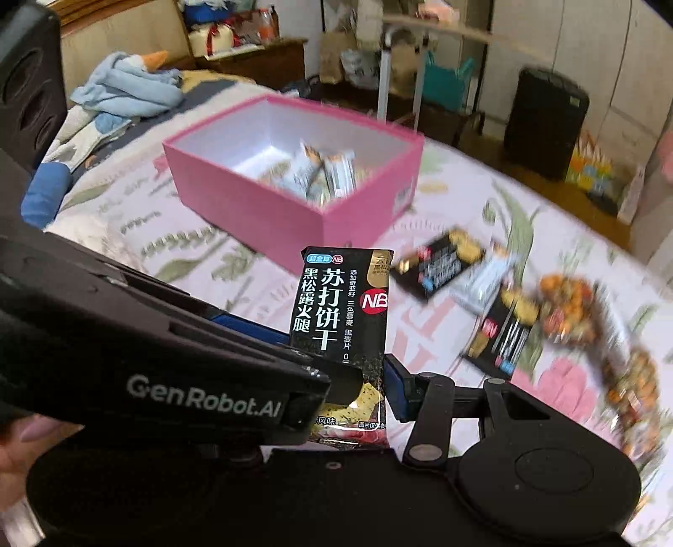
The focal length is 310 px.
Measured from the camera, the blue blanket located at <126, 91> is 0.613 m away.
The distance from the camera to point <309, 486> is 0.051 m.
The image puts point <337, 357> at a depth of 0.146 m.
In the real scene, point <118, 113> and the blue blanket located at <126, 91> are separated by 0.071 m, point to point.
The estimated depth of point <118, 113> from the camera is 0.633 m.
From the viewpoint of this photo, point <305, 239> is 0.289 m away.
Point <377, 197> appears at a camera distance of 0.319 m.
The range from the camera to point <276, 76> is 1.076 m.
